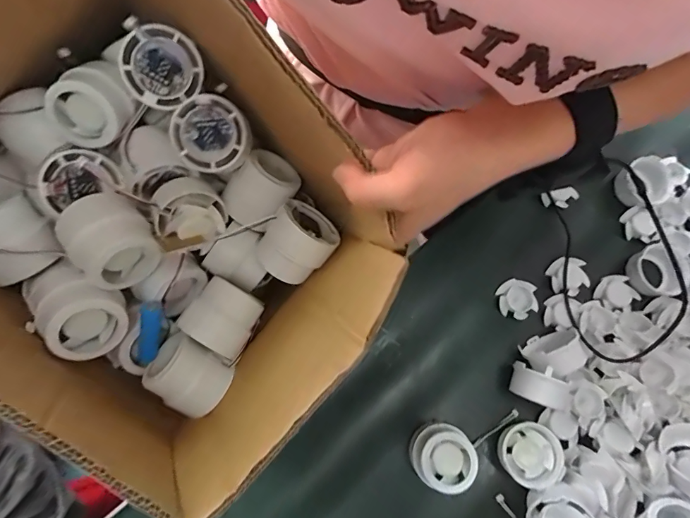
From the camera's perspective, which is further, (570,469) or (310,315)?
(570,469)

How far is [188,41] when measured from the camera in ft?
0.946

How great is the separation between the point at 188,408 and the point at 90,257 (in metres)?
0.135

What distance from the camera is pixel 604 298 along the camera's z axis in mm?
427

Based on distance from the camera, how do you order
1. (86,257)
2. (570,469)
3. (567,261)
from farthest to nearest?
(567,261) → (570,469) → (86,257)

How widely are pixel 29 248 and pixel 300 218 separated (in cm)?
19.3

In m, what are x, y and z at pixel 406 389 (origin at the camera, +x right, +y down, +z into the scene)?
(0.063, 0.135, 0.422)

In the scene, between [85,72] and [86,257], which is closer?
[86,257]

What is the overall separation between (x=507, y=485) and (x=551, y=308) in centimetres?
17.8

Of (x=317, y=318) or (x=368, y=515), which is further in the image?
(x=368, y=515)

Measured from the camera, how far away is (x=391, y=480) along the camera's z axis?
15.27 inches

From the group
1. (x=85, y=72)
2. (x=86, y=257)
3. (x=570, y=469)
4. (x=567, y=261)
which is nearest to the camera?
(x=86, y=257)

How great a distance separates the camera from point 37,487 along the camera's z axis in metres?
0.579

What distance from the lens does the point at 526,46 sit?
153mm

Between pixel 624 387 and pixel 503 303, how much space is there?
132 mm

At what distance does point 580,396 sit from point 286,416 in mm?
293

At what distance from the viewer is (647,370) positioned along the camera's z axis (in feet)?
1.307

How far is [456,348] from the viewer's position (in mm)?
427

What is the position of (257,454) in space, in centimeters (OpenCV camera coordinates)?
(-5.4, 12.1, 25.2)

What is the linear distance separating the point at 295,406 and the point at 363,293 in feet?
0.280

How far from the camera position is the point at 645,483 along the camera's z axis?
1.197 feet

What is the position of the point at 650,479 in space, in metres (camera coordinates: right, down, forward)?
(0.272, 0.197, 0.363)

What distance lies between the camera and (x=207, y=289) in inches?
12.89
